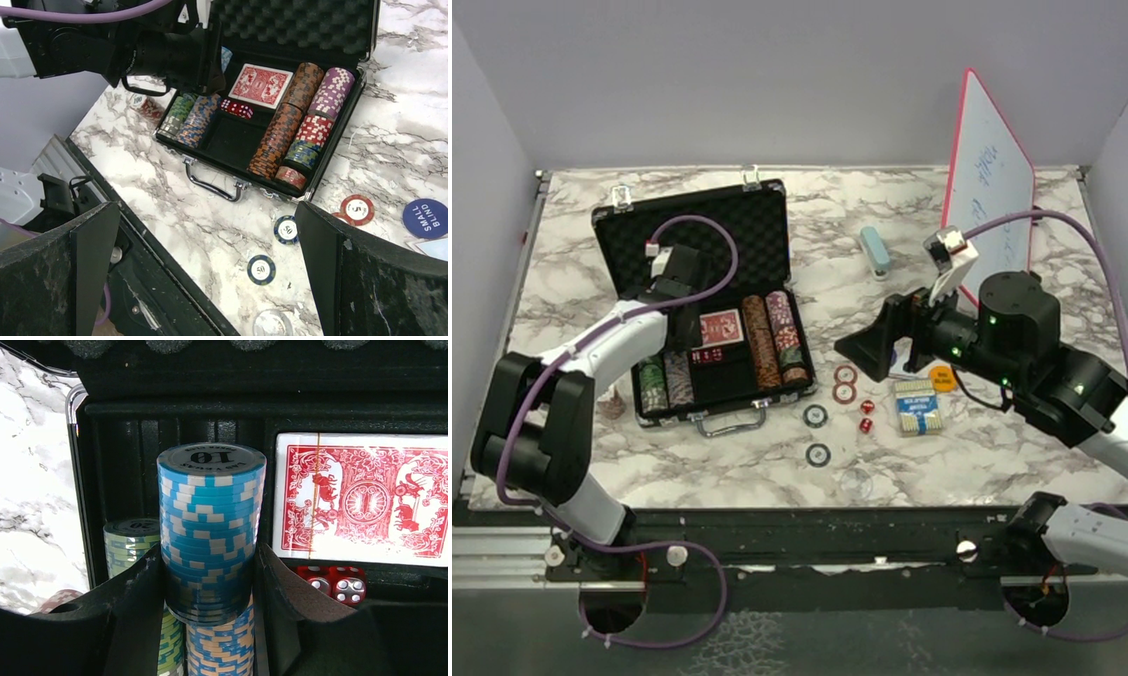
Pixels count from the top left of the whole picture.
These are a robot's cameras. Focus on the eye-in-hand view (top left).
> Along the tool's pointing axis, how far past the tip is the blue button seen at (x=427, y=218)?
about 9.7 centimeters
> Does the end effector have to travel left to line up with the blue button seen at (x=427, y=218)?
no
